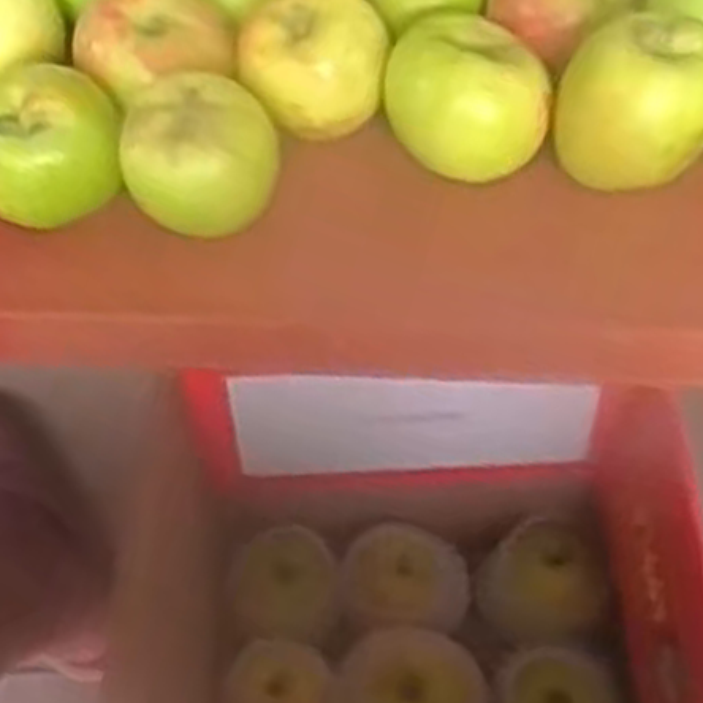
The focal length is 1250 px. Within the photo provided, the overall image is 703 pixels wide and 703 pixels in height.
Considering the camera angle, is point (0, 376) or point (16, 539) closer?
point (16, 539)

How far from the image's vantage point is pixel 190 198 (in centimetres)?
47.0

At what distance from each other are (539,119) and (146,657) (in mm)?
395

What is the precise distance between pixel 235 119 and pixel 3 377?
1.867 feet

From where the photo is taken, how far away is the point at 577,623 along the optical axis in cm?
78.8

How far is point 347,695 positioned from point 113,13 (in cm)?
42.6

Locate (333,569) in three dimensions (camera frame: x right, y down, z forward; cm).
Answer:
(-1.2, 14.2, 80.7)

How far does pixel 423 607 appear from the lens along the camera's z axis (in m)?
0.802

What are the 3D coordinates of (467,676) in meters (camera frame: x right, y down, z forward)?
(0.069, 0.194, 0.739)

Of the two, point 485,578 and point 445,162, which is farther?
point 485,578

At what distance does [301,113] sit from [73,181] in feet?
0.313

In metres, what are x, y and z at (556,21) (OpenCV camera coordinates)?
(0.082, -0.132, 0.510)

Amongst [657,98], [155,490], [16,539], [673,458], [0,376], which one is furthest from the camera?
[0,376]

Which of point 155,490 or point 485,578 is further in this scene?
point 485,578

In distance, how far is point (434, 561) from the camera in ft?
2.632

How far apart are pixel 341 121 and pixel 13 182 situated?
0.133m

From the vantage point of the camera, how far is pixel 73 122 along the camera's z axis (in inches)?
18.57

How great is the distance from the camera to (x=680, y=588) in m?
0.616

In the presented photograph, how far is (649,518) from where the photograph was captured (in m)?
0.659

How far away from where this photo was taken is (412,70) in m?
0.485

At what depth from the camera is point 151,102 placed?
1.536 feet

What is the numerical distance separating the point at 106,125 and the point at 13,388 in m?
0.538

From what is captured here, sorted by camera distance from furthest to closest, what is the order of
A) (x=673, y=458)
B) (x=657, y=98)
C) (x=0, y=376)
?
(x=0, y=376)
(x=673, y=458)
(x=657, y=98)
